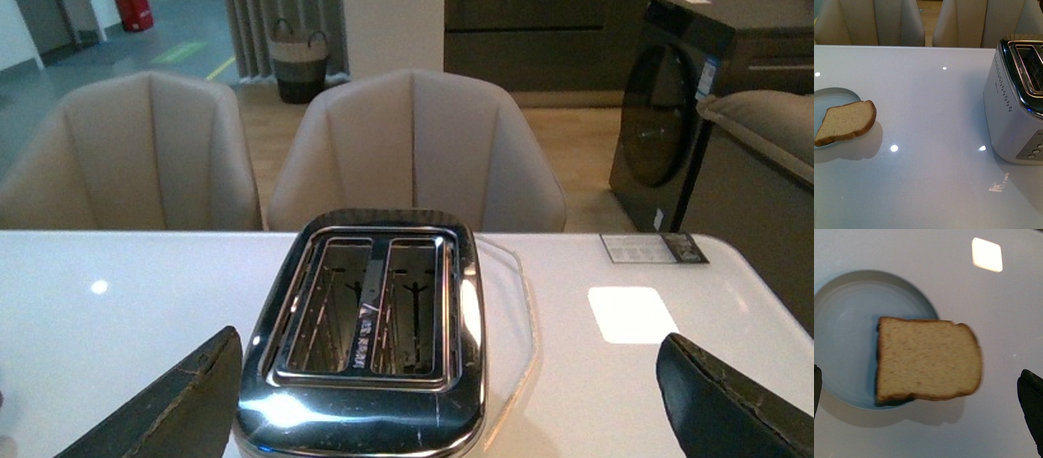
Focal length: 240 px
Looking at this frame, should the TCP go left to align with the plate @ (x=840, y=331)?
Yes.
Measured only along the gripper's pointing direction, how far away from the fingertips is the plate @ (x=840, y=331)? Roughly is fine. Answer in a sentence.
Projected onto the approach axis, the distance from the fingertips to the plate @ (x=840, y=331) comes to 0.20 metres.
